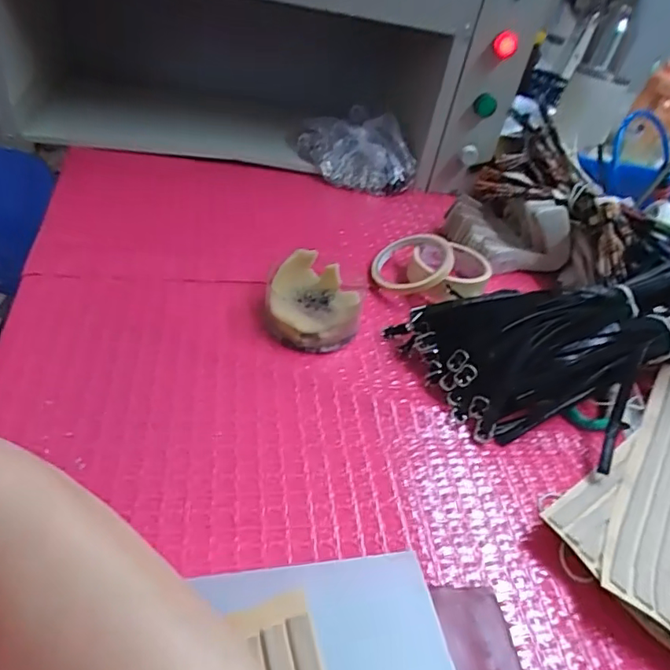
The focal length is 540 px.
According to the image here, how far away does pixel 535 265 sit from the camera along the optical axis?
68.0 cm

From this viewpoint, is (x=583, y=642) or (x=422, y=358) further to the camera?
(x=422, y=358)

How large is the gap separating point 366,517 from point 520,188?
45.9cm

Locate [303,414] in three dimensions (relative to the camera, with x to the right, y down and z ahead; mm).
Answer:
(-26, 65, 443)

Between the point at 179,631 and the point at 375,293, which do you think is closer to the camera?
the point at 179,631

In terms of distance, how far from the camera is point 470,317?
49.4 cm

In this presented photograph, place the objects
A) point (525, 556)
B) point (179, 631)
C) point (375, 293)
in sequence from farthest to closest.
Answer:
point (375, 293), point (525, 556), point (179, 631)

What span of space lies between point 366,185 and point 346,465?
50.0 centimetres

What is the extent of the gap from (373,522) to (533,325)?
22.7 cm

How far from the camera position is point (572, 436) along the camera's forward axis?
1.579ft

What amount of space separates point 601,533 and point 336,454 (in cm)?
20.6

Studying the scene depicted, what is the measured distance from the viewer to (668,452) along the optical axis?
47.9cm

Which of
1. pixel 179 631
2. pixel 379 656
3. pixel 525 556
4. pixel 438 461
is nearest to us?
pixel 179 631

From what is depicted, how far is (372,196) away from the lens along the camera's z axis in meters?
0.81

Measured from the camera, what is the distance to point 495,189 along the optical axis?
2.133 feet

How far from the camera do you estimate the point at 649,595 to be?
1.188 ft

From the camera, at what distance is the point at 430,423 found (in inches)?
18.35

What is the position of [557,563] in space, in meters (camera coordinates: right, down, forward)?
(0.157, 0.161, 0.383)

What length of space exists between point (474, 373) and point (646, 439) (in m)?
0.17

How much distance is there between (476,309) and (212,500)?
28.5 cm

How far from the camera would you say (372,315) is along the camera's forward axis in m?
0.57

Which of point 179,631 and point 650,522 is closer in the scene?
point 179,631

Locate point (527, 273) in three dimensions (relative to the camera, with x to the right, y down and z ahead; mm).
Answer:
(243, -78, 684)
